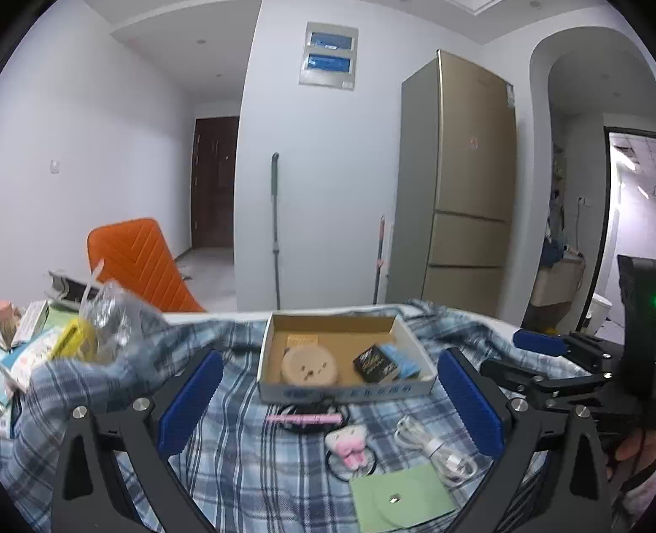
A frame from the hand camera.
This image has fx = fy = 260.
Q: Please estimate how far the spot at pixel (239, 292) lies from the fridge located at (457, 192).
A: about 132.3 cm
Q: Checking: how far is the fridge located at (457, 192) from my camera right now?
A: about 104.0 cm
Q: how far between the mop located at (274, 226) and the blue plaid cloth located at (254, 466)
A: about 133.2 cm
